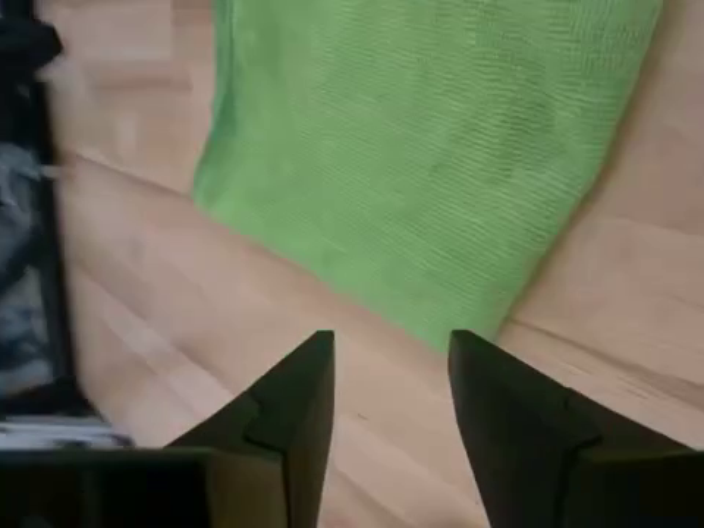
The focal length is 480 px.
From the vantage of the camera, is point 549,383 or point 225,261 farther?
point 225,261

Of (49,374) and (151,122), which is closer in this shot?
(151,122)

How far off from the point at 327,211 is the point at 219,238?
12.7cm

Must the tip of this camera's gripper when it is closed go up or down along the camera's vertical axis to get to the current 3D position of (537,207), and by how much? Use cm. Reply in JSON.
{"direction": "up", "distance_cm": 4.0}

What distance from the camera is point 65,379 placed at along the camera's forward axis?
2.161 ft

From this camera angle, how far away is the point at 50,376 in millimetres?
659

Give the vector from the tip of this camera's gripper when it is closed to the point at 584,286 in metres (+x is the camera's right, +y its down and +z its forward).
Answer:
(0.072, -0.011, 0.061)

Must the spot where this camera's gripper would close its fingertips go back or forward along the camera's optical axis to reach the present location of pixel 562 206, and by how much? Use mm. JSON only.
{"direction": "forward", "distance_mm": 56}

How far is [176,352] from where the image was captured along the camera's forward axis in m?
0.42

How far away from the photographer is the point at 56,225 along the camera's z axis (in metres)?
0.60

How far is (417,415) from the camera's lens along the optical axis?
0.23 meters

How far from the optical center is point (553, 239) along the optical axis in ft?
0.56

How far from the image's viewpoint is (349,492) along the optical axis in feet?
0.93

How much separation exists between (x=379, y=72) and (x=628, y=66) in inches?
3.83

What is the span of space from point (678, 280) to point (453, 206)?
82mm

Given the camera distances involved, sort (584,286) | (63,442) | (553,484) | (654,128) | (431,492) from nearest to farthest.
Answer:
(553,484), (654,128), (584,286), (431,492), (63,442)

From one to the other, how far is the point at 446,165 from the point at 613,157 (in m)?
0.06

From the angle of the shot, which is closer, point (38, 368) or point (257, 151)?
point (257, 151)

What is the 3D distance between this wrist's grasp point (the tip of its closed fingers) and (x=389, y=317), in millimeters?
124

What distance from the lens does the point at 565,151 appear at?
161 millimetres

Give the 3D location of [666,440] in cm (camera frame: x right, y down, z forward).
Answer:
(4.1, 2.3, 6.1)

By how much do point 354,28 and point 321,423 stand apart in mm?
183

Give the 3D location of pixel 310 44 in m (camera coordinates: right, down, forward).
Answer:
(-0.020, -0.105, 0.229)

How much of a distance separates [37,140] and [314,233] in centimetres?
47.7

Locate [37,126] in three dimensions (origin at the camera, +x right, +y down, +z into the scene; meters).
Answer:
(-0.363, -0.159, 0.550)

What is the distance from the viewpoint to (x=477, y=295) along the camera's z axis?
0.638ft

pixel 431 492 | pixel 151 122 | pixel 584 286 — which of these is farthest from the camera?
pixel 151 122
